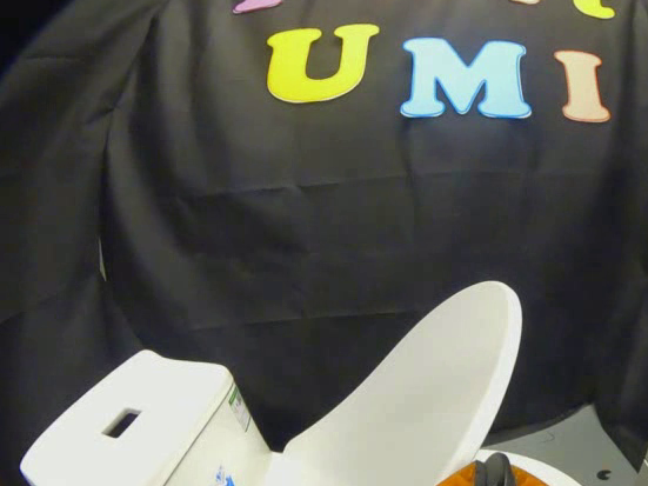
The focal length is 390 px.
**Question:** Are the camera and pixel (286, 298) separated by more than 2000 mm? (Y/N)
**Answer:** N

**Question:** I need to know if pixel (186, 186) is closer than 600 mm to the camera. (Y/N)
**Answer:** N

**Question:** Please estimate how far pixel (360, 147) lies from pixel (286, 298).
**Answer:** 496 mm

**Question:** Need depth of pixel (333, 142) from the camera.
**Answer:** 1040 mm

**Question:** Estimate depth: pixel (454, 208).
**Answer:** 990 mm

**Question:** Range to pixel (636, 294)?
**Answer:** 908 mm

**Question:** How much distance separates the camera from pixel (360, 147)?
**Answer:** 1029 mm

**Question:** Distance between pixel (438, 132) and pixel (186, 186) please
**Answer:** 729 mm

